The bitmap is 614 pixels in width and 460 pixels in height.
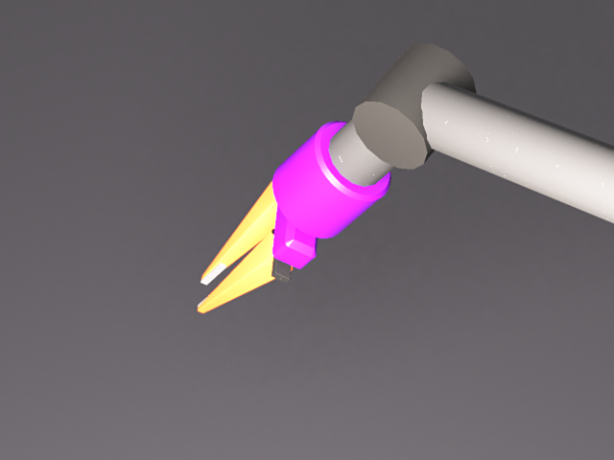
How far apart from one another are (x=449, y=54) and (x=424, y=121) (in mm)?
56

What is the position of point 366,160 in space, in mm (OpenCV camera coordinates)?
(40, -47, 1442)

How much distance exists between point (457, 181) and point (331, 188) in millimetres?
581

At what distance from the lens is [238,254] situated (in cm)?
159.3

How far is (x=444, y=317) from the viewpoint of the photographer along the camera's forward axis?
6.293ft

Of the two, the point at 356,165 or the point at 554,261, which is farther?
the point at 554,261

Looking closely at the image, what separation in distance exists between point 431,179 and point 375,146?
604mm

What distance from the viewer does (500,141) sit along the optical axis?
1344mm

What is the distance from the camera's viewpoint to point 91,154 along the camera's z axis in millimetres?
2066

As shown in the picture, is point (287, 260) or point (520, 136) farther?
point (287, 260)

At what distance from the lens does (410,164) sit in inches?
55.82

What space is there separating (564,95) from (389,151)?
700 mm

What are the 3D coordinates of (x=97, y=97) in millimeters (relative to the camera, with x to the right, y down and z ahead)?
(-207, -131, 2116)

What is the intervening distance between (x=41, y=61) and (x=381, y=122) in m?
0.817

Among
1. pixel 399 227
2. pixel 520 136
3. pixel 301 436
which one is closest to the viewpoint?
pixel 520 136

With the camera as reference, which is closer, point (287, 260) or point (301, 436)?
point (287, 260)

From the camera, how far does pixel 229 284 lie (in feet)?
5.122

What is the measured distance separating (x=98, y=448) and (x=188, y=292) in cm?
18.4

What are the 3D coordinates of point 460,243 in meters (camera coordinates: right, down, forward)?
(0.141, 0.013, 1.973)

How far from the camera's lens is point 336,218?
1478 mm

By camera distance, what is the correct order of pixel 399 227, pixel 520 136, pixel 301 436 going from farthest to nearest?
pixel 399 227, pixel 301 436, pixel 520 136

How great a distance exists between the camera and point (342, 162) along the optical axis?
1453 millimetres

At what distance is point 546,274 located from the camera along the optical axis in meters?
1.945
